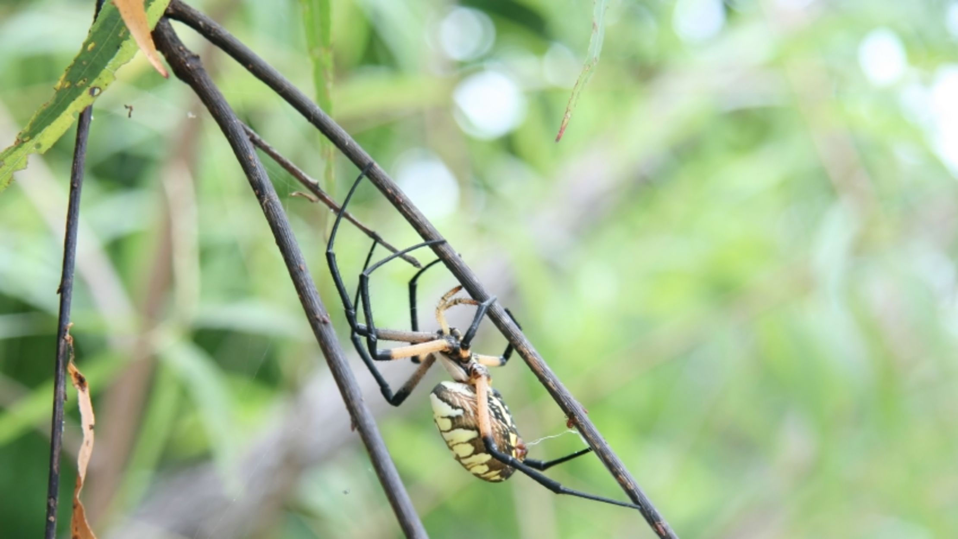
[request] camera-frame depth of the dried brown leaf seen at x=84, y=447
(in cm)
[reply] 21.2 centimeters
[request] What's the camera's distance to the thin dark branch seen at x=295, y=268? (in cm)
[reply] 20.8 centimeters
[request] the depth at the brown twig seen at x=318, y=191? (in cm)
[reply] 24.1 centimeters
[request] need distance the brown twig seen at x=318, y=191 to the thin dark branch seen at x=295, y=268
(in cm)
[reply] 3.7 centimeters
